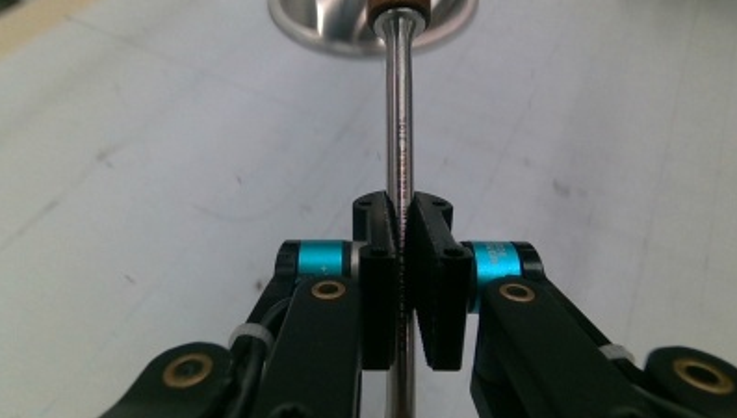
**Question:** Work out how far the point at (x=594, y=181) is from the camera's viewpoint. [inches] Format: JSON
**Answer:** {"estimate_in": 7.8}

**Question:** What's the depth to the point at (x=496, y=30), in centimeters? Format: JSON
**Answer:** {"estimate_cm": 26.6}

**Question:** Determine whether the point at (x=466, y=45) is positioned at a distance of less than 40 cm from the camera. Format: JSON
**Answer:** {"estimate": true}

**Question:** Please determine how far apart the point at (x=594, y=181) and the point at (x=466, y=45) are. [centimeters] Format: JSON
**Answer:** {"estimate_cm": 11.8}

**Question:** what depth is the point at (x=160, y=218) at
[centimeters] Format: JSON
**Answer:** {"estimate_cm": 18.7}

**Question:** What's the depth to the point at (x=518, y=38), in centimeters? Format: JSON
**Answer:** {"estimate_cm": 26.1}

